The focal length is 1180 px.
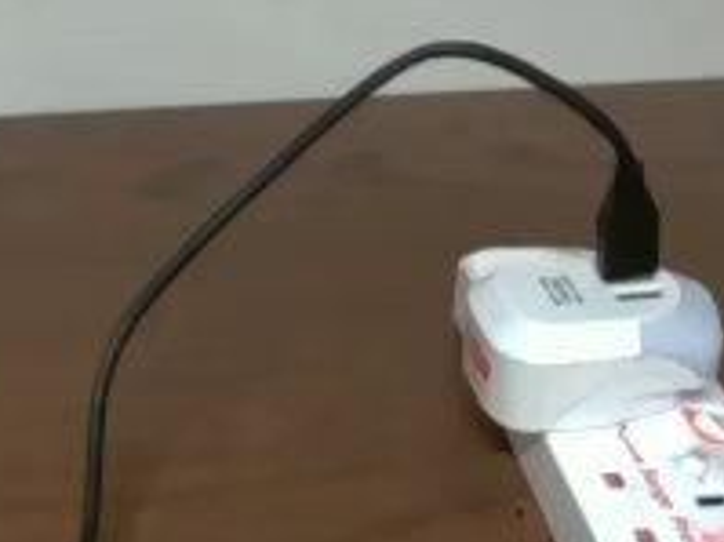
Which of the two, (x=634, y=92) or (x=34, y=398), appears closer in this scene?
(x=34, y=398)

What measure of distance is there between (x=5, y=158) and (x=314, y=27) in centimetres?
16.9

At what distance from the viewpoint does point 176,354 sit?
0.42 metres

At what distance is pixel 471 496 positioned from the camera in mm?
360

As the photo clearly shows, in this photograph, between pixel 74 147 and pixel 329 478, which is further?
pixel 74 147

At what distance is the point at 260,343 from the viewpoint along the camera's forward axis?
1.405 feet

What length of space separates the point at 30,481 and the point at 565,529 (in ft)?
0.52

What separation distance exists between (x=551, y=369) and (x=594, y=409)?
1.8cm

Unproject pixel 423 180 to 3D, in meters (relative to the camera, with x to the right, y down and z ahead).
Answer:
(0.026, -0.041, 0.543)

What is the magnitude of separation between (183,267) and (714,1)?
33.5cm

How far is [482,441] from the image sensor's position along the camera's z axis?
38.3 cm

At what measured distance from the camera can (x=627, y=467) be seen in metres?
0.34

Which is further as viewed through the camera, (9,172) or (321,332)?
(9,172)

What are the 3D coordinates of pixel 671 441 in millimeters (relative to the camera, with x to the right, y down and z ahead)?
(83, 47, 343)

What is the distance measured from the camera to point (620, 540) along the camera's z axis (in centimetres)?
31.2

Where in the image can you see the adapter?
[580, 325]

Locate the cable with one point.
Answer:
(96, 441)

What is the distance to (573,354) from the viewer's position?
0.34 metres

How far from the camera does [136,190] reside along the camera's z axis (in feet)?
1.74
